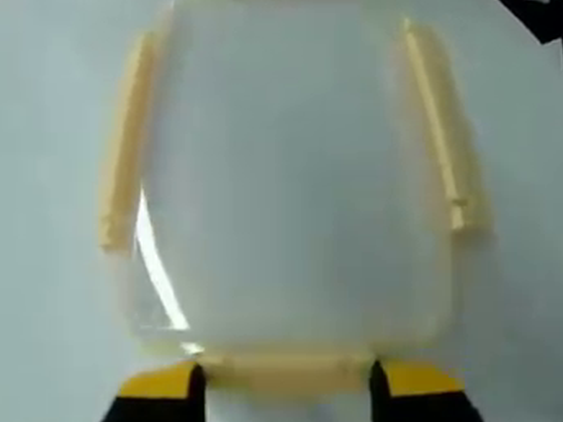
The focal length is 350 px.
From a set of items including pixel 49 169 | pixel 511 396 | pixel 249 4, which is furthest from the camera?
pixel 249 4

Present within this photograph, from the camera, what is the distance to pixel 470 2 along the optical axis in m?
0.185

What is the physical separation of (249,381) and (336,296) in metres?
0.048

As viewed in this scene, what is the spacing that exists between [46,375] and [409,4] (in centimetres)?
30.0

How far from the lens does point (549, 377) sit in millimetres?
114

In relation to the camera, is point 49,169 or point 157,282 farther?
point 49,169

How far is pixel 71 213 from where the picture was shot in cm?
15.1

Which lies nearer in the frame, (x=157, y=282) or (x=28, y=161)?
(x=157, y=282)

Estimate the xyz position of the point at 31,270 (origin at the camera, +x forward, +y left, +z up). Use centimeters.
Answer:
(14.3, 13.1, -3.2)

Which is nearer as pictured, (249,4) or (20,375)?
(20,375)

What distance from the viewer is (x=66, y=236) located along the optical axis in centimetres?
14.8

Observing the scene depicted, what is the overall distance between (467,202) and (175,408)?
0.468ft

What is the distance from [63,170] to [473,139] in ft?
0.710

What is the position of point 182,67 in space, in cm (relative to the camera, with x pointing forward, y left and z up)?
(17.3, 5.5, 7.9)

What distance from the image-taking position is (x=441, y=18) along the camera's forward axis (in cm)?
17.9

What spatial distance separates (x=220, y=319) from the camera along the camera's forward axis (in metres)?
0.134

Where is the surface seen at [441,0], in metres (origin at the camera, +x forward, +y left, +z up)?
(0.185, -0.109, 0.144)

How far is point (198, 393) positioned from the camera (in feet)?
0.302

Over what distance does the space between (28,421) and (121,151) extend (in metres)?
0.156

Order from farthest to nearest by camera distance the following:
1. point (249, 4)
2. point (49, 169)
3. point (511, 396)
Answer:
point (249, 4), point (49, 169), point (511, 396)

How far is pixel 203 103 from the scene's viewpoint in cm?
16.4

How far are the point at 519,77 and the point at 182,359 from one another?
24.0 cm

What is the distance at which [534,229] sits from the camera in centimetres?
13.7
